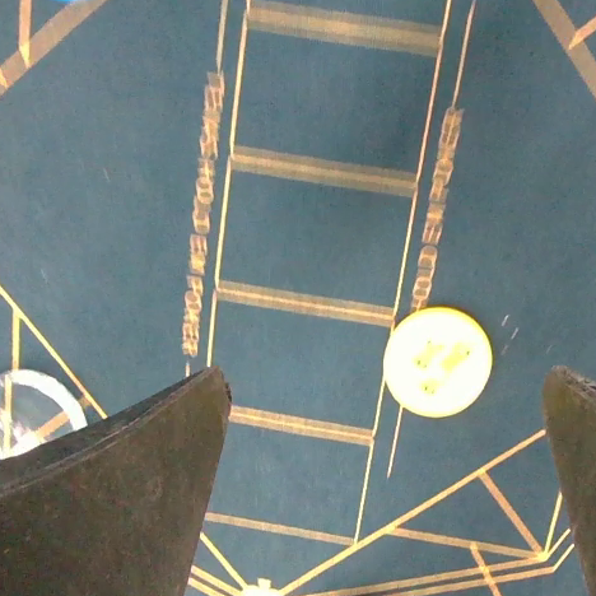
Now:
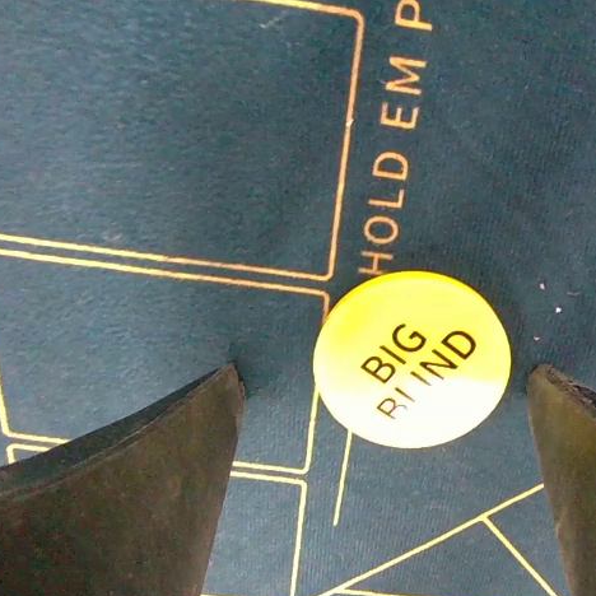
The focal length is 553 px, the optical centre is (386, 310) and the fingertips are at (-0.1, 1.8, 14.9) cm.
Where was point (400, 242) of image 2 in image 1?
[432, 293]
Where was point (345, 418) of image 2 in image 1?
[400, 396]
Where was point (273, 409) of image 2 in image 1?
[358, 392]
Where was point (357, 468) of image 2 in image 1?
[404, 431]
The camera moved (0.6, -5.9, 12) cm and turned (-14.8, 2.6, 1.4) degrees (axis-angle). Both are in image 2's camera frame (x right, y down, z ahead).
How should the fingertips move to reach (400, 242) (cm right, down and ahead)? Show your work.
Same point in image 1: (432, 293)
Lens distortion: small
Without the rotation = (432, 293) rotated by (14.8, -2.6, -1.4) degrees = (406, 145)
Parallax in y = 145 − 242 = -97 px
Pixels from centre = 145 − 310 = -165 px
Depth = (focal length × move down − pixels from centre × move ahead) / parallax = (553 × (-5.9) − (-165) × 12) / (-97) = (-3262.7 − (-1980)) / (-97) = -1282.7 / (-97) = 13.2 cm
Right of the camera = (x − centre x) × depth / focal length = (400 − 386) × 13.2 / 553 = 0.3 cm
Down from the camera = (y − centre y) × depth / focal length = (242 − 310) × 13.2 / 553 = -1.6 cm
From the fingertips = (right, down, depth) − fingertips = (0.3, -1.6, 13.2) − (-0.1, 1.8, 14.9) = (0.4, -3.4, -1.7) cm
If I closed now, would that point be between the fingertips? no
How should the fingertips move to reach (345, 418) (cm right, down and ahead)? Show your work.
Same point in image 1: (400, 396)
Lens distortion: small
Without the rotation = (400, 396) rotated by (14.8, -2.6, -1.4) degrees = (375, 252)
Parallax in y = 252 − 418 = -166 px
Pixels from centre = 252 − 310 = -58 px
Depth = (focal length × move down − pixels from centre × move ahead) / parallax = (553 × (-5.9) − (-58) × 12) / (-166) = (-3262.7 − (-696)) / (-166) = -2566.7 / (-166) = 15.5 cm
Right of the camera = (x − centre x) × depth / focal length = (345 − 386) × 15.5 / 553 = -1.1 cm
Down from the camera = (y − centre y) × depth / focal length = (418 − 310) × 15.5 / 553 = 3.0 cm
From the fingertips = (right, down, depth) − fingertips = (-1.1, 3.0, 15.5) − (-0.1, 1.8, 14.9) = (-1.0, 1.2, 0.6) cm
If I closed now, would that point be between the fingertips? maybe
